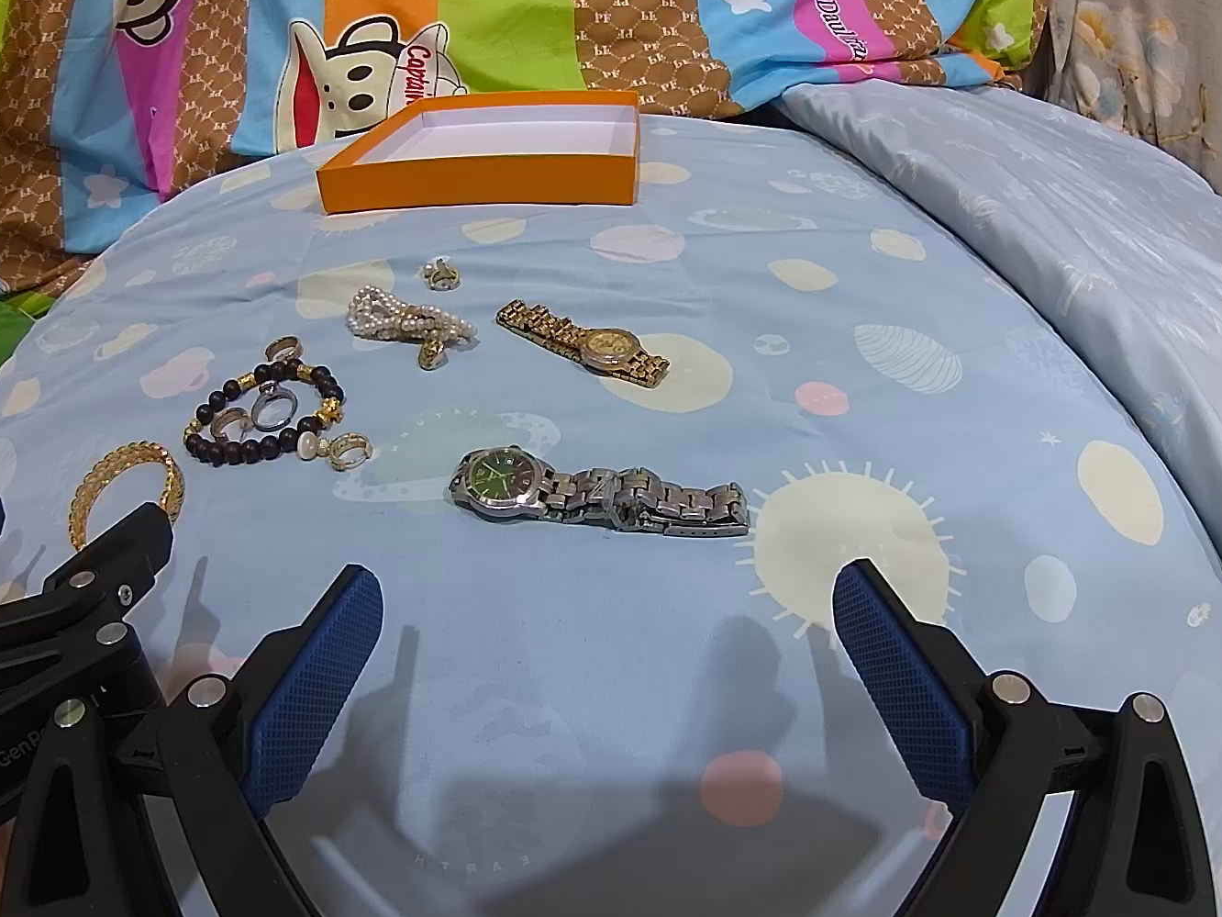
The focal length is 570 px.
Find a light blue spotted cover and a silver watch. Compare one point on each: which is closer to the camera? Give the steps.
Light blue spotted cover: at (601, 760), depth ≈ 11.2 cm
Silver watch: at (504, 483), depth ≈ 16.3 cm
Comparison: 11.2 < 16.3
Closer to the camera: light blue spotted cover
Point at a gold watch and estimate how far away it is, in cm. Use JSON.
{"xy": [605, 350], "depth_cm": 20.9}
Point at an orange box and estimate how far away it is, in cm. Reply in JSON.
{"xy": [565, 130], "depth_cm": 44.0}
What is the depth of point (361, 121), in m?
0.487
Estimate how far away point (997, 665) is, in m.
0.119
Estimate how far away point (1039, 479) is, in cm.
16.4
